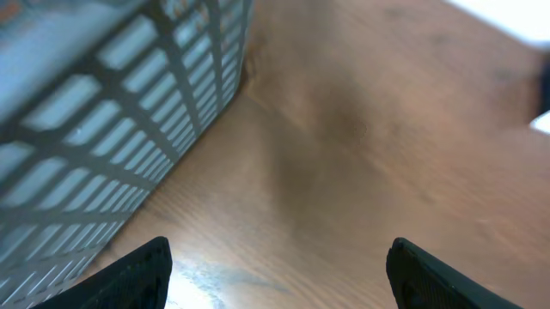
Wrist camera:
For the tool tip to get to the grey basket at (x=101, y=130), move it 0.086 meters left, 0.023 meters up and 0.058 meters forward.
